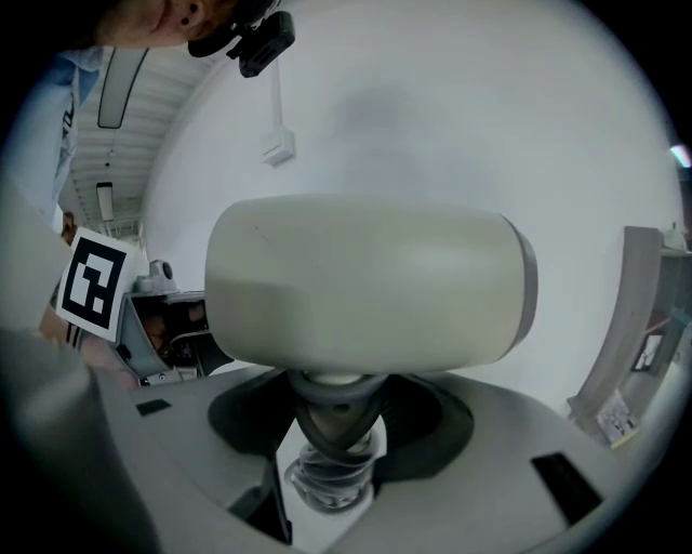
Work out how far the spot at 385,161 is from the camera's viewpoint. -> Around 30.5 cm.
Of the spot at 316,158 and the spot at 367,284, which has the smaller depth? -> The spot at 367,284, I think.
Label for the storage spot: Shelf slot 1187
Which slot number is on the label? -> Slot 1187
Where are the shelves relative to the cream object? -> to the right of it
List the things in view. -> cream rounded object, gripper, black-and-white marker, person, shelves, ceiling lights, white wall
please estimate depth for the spot at 396,332 -> Looks like 4.9 cm.
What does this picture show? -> A fisheye view over a gripper shows a large cream-coloured rounded object in front of a white wall, with a person at the left and shelves at the right.
